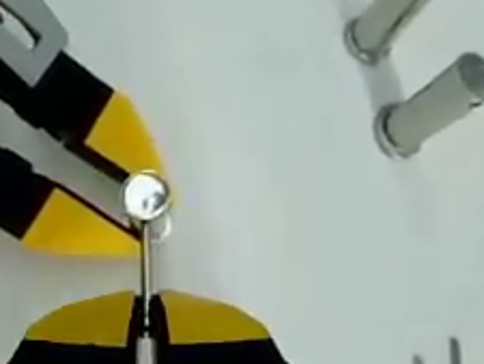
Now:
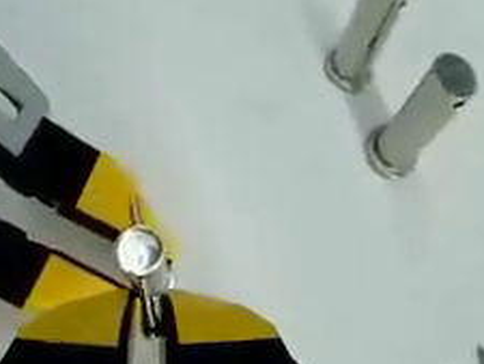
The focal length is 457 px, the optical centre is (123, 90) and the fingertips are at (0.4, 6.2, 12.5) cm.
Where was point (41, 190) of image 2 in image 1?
[51, 123]
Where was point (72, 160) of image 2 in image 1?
[85, 96]
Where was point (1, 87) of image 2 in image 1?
[21, 17]
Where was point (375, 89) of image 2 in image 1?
[392, 67]
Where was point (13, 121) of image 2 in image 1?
[30, 52]
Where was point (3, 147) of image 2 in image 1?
[18, 77]
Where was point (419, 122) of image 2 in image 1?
[432, 110]
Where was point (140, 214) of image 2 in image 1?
[149, 157]
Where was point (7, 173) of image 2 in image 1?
[18, 103]
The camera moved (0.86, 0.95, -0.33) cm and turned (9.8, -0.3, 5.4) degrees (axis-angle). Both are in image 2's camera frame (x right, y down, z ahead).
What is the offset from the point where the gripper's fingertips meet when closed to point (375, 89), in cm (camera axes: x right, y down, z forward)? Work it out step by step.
Match in image 1: (392, 67)
Lens distortion: too large to triangulate
Depth by eye ≈ 20.1 cm
Right of the camera ≈ 12.4 cm
Down from the camera ≈ -0.1 cm
From the fingertips = (right, down, depth) - fingertips = (12.4, -0.1, 20.1) - (0.4, 6.2, 12.5) = (12.0, -6.3, 7.6) cm
Is that point where the fingertips would close? no
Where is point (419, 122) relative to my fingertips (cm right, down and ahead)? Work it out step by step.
Match in image 1: (432, 110)
Lens distortion: too large to triangulate
Depth by eye ≈ 14.6 cm
Right of the camera ≈ 11.2 cm
Down from the camera ≈ 1.2 cm
From the fingertips = (right, down, depth) - fingertips = (11.2, 1.2, 14.6) - (0.4, 6.2, 12.5) = (10.8, -5.0, 2.1) cm
Is that point where the fingertips would close? no
